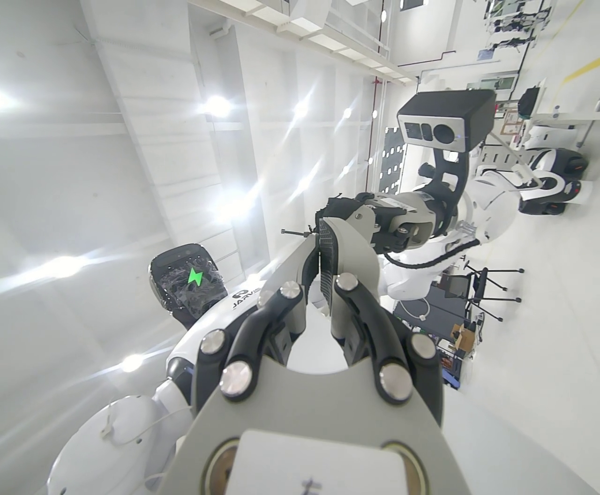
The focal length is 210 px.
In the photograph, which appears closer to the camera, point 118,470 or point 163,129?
point 118,470

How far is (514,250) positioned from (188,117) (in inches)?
224.78

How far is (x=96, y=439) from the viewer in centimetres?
28.4

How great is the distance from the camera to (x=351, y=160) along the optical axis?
7413mm

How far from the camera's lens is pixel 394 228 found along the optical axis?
0.638 ft

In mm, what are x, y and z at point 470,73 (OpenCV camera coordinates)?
(4156, -4299, 5678)

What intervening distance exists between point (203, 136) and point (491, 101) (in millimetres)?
4618

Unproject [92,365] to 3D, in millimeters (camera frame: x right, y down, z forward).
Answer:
(-3634, 2166, 3355)

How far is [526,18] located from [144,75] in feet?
24.008

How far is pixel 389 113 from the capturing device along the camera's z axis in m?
7.480

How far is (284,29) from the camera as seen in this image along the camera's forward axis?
4368 millimetres

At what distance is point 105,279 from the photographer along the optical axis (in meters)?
3.308

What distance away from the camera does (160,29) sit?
3.121 metres

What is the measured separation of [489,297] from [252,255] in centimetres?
500.9

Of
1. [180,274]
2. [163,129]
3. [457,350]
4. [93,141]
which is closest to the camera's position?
[180,274]

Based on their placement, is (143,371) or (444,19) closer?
(143,371)

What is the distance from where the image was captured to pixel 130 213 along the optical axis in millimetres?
3394

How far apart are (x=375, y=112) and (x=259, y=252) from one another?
645.5 centimetres

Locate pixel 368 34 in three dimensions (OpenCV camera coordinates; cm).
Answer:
(137.4, -532.5, 565.7)

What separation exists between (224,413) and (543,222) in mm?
3776

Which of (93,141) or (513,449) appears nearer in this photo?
(513,449)

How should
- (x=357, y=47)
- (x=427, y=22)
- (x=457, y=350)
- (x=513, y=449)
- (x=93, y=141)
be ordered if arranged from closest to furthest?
(x=513, y=449), (x=93, y=141), (x=457, y=350), (x=357, y=47), (x=427, y=22)

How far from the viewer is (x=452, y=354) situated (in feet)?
12.511
